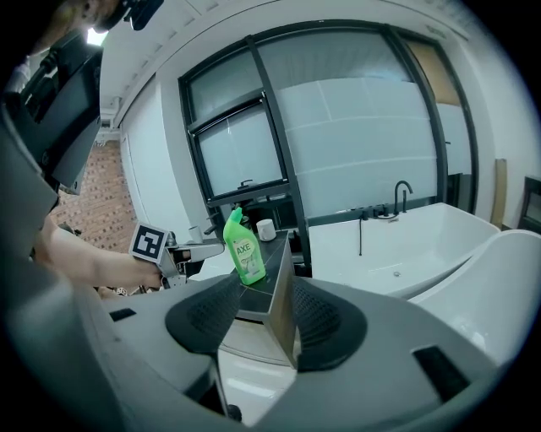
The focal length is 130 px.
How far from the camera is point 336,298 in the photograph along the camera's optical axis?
0.063 metres

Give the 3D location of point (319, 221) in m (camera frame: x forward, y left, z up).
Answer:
(1.138, -0.473, -0.059)

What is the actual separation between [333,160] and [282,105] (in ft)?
2.140

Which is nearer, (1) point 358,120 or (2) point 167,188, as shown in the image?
(1) point 358,120

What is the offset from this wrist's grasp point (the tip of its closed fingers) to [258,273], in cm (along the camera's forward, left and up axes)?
(27.1, 2.4, -13.1)

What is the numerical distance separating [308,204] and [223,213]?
0.996 metres

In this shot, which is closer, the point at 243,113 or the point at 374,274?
the point at 374,274

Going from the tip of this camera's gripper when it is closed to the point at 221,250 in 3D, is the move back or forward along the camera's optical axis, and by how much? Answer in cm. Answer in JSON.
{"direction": "forward", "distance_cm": 16.8}

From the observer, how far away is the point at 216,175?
1251mm

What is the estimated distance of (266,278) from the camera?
380 millimetres

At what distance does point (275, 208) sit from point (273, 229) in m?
0.649

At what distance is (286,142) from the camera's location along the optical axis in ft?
3.052

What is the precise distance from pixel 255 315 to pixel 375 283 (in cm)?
106.5

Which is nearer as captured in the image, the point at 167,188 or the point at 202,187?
the point at 167,188

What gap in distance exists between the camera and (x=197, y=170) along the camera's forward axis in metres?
1.205

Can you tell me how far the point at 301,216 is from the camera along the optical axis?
1104mm

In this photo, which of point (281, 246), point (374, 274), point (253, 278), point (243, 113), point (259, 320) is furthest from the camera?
point (243, 113)

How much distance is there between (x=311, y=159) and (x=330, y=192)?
0.331 metres

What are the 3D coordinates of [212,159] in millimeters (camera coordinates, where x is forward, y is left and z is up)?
(1205, 577, 576)

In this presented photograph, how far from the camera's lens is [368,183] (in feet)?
3.067

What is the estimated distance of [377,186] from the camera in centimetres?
91.9

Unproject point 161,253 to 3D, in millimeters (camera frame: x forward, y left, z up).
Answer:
(191, 196, -71)

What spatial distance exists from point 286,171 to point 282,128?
0.353 m

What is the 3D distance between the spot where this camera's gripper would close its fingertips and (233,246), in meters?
0.247

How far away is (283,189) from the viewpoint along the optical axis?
105.7 cm

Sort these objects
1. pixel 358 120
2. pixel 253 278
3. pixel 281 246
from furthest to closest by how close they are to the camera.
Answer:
pixel 358 120 → pixel 281 246 → pixel 253 278

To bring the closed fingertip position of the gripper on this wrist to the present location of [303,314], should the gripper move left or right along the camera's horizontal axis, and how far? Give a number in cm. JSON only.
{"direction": "right", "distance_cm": 3.4}
